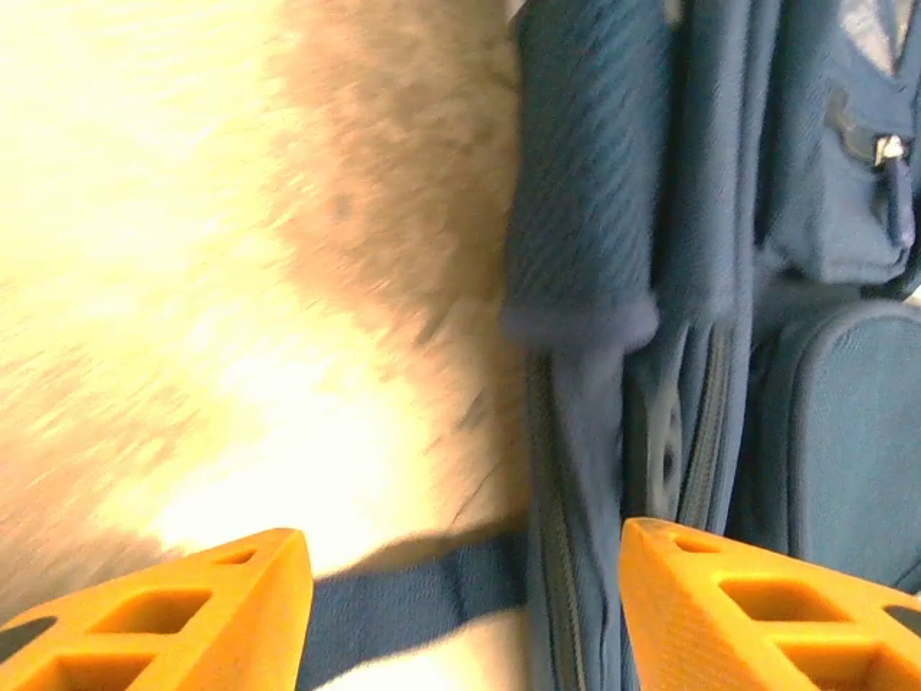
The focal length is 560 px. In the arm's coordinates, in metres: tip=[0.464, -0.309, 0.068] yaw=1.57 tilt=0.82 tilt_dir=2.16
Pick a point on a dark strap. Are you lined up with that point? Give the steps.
Dark strap: pixel (410, 606)
Where the gripper would land, going straight down: (333, 488)
Gap right in the picture ≈ 0.021 m
Gap up in the picture ≈ -0.033 m
Picture right, in the arm's axes = (cos(yaw), sin(yaw)) = (cos(1.57), sin(1.57)) = (0.001, 1.000)
Picture up, in the arm's axes = (-sin(yaw), cos(yaw)) = (-1.000, 0.001)
Move = gap right * picture right + gap up * picture up = 0.021 * (0.001, 1.000) + (-0.033) * (-1.000, 0.001) = (0.033, 0.021) m
Target = tip + move = (0.464, -0.309) + (0.033, 0.021) = (0.497, -0.288) m
Length of the move = sqrt(0.033^2 + 0.021^2) = 0.039 m
Lined up (within 0.02 m)? 0.039 >= 0.02, so no
